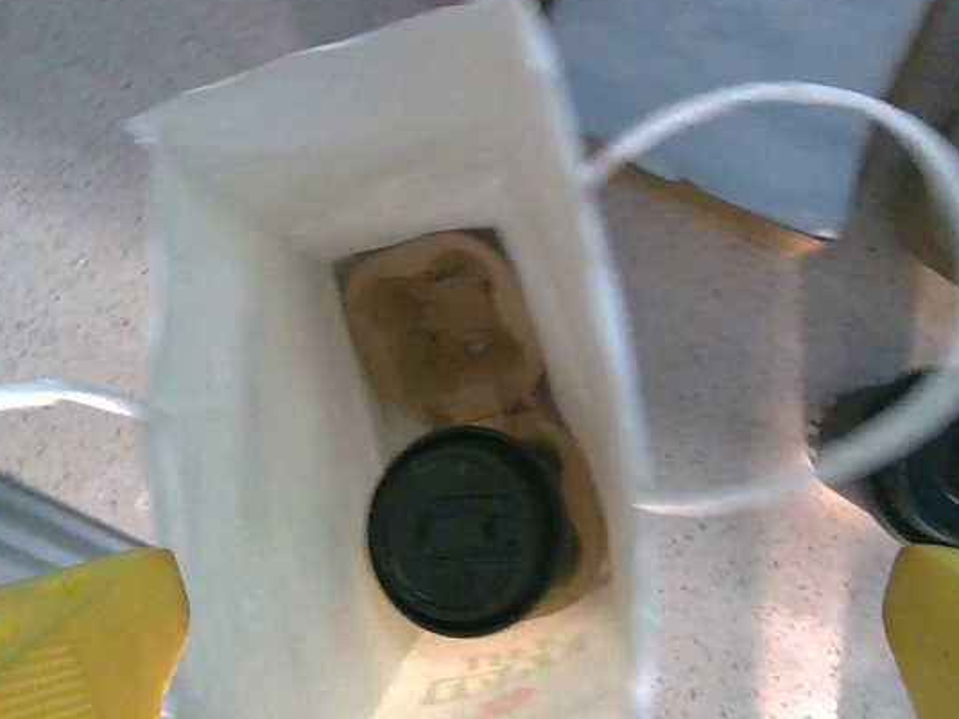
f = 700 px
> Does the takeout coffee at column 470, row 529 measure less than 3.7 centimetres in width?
no
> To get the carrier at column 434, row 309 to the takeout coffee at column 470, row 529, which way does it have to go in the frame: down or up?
down
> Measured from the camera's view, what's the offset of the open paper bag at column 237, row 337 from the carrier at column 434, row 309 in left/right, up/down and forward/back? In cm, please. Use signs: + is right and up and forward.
-4.5, -1.4, -17.6
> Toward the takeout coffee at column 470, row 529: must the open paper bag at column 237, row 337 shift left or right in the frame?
right
